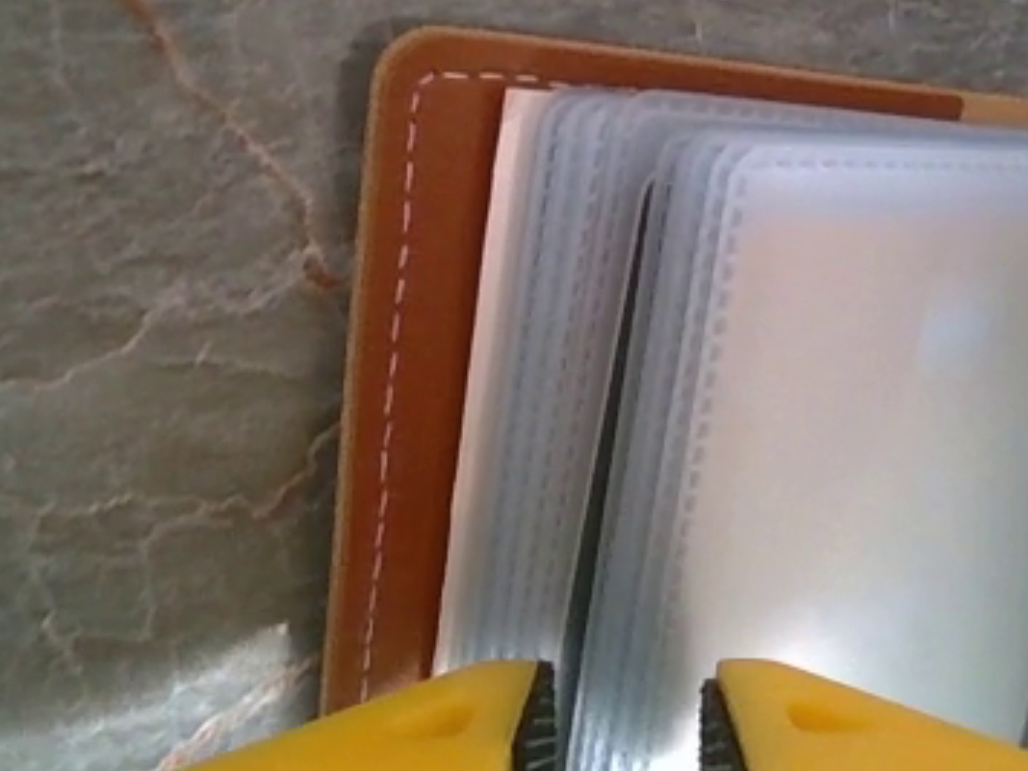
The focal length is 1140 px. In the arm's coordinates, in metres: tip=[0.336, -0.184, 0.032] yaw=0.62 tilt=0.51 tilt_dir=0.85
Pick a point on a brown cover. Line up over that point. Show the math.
Brown cover: pixel (402, 376)
Spot straight below the gripper: (627, 712)
Offset right in the picture: about -0.012 m
Offset up in the picture: about 0.027 m
Picture right, in the arm's axes = (cos(yaw), sin(yaw)) = (cos(0.62), sin(0.62)) = (0.814, 0.581)
Picture up, in the arm's axes = (-sin(yaw), cos(yaw)) = (-0.581, 0.814)
Move = offset right * picture right + offset up * picture up = -0.012 * (0.814, 0.581) + 0.027 * (-0.581, 0.814) = (-0.025, 0.015) m
Goal = tip + move = (0.336, -0.184) + (-0.025, 0.015) = (0.311, -0.169) m
Distance to move = sqrt((-0.025)^2 + 0.015^2) = 0.029 m
Lined up to begin with (within 0.02 m)? 0.029 >= 0.02, so no
